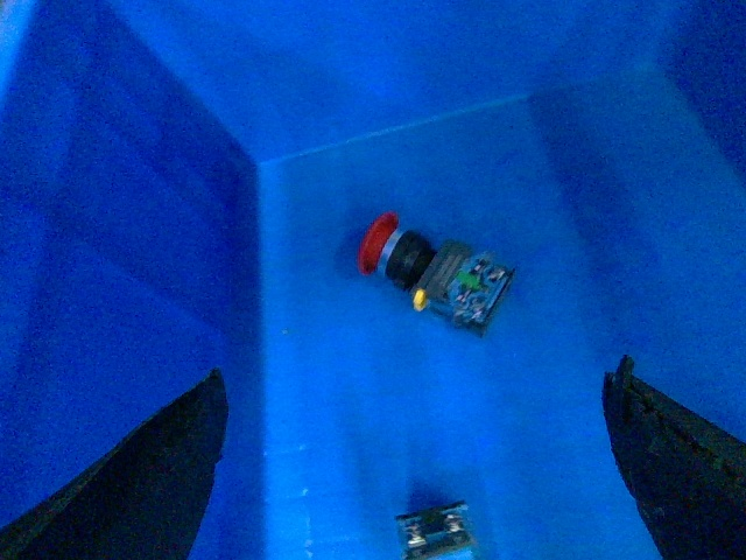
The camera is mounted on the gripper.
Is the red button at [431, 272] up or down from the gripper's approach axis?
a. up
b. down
b.
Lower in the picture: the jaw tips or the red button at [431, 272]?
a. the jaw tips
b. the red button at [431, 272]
a.
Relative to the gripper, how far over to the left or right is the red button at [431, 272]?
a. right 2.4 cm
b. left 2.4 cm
a.
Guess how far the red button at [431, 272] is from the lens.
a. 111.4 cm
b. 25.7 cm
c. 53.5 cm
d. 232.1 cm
b.
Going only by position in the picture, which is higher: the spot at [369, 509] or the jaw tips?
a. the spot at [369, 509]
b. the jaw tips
b.
